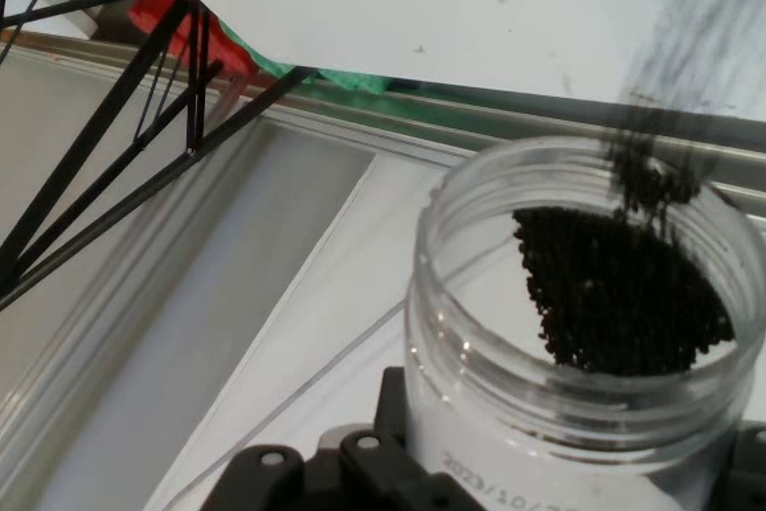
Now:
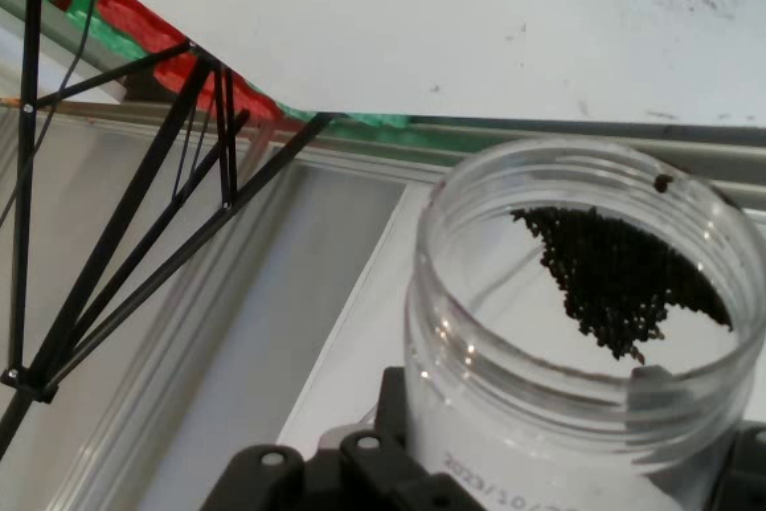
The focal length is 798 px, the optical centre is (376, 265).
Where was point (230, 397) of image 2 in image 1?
[173, 349]
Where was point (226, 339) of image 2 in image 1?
[175, 291]
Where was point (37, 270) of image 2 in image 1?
out of view
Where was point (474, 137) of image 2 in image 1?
[454, 111]
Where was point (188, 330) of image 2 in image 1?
[136, 278]
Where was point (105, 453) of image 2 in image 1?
[37, 393]
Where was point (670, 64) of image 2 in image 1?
[660, 42]
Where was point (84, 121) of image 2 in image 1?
[47, 56]
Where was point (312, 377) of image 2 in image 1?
[260, 337]
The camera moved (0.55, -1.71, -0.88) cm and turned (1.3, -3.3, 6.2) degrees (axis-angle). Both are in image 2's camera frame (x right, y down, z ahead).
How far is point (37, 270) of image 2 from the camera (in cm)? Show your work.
Match in image 1: out of view, so can't triangulate
Depth ≈ 186.3 cm
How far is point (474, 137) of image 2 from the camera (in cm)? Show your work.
Match in image 1: (454, 111)
Lens distortion: small
Without the rotation = (454, 111) rotated by (-1.3, 3.3, -6.2) degrees = (484, 119)
Shift in y = 119 - 137 = -18 px
Pixels from centre = 119 - 265 = -146 px
Depth = (focal length * move down - pixels from centre * move ahead) / shift = (798 * (-1.71) - (-146) * (-0.88)) / (-18) = (-1364.58 - 128.48) / (-18) = -1493.06 / (-18) = 82.9 cm
